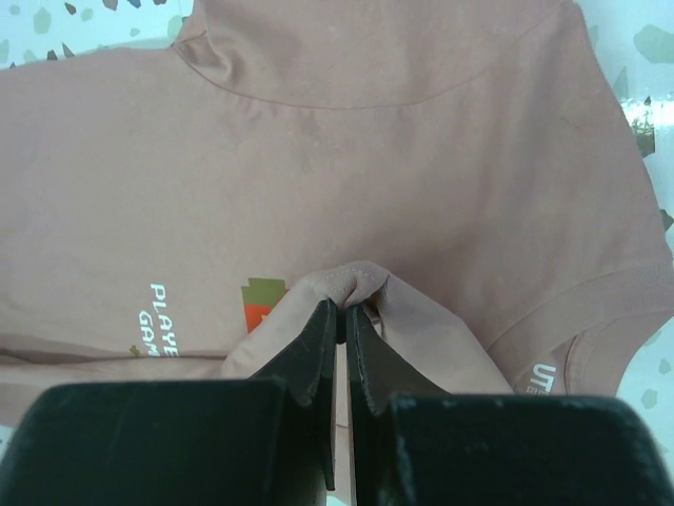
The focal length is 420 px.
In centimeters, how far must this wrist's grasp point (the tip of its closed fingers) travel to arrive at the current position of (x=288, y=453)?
10.4

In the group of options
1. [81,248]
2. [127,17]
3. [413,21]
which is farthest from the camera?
[81,248]

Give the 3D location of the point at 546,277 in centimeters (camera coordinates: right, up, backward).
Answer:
(10.7, -1.0, -21.9)

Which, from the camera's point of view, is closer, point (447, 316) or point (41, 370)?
point (447, 316)

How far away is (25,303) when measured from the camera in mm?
388

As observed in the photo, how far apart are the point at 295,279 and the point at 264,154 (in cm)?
8.2

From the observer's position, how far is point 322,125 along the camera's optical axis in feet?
0.783

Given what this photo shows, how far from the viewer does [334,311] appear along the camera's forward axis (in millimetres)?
130

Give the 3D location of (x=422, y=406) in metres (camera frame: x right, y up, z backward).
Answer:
(0.006, -0.012, -0.033)

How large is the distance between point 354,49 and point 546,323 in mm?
181

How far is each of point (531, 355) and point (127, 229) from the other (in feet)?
0.965

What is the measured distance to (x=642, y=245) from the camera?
0.199 m

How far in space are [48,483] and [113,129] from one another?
0.320 m

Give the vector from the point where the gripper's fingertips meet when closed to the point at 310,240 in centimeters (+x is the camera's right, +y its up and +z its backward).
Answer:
(-2.1, 3.0, -11.3)

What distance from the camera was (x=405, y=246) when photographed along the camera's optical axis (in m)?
0.241

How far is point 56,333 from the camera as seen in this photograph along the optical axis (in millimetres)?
385

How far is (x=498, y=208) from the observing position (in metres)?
0.218

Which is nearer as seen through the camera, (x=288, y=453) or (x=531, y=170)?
(x=288, y=453)

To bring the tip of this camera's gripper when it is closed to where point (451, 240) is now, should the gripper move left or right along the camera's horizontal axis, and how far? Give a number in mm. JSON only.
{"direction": "right", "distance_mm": 61}

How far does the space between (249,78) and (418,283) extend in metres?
0.158

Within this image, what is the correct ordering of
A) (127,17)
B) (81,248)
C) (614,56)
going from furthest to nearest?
(81,248), (127,17), (614,56)

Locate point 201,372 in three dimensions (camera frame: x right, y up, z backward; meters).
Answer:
(-0.111, -0.087, -0.319)

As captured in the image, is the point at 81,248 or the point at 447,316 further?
the point at 81,248

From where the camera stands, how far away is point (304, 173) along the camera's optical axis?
251 millimetres

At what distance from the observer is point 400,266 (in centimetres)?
24.6

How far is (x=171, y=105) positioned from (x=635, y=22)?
0.847 ft

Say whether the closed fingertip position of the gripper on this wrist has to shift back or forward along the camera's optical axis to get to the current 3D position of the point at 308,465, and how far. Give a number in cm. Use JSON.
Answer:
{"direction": "back", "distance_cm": 9.2}
